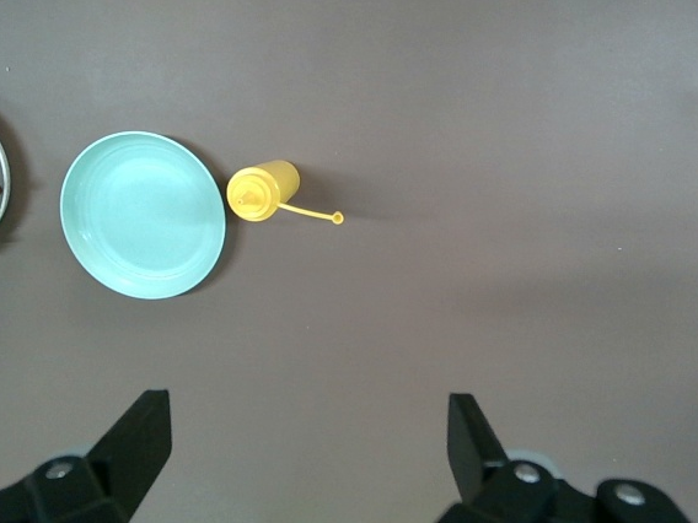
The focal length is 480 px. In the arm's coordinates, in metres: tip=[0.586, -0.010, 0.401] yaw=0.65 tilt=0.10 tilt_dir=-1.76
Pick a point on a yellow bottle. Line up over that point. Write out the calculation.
Yellow bottle: pixel (261, 188)
Where the gripper would land: (357, 218)
Gap right in the picture: about -0.077 m
Gap up in the picture: about 0.049 m
Picture right, in the arm's axes = (cos(yaw), sin(yaw)) = (cos(0.65), sin(0.65)) = (0.796, 0.605)
Picture up, in the arm's axes = (-sin(yaw), cos(yaw)) = (-0.605, 0.796)
Move = gap right * picture right + gap up * picture up = -0.077 * (0.796, 0.605) + 0.049 * (-0.605, 0.796) = (-0.091, -0.008) m
New position = tip + move = (0.586, -0.010) + (-0.091, -0.008) = (0.495, -0.018) m
Length of the move = sqrt((-0.091)^2 + (-0.008)^2) = 0.091 m
Already lined up (within 0.02 m)? 0.091 >= 0.02, so no
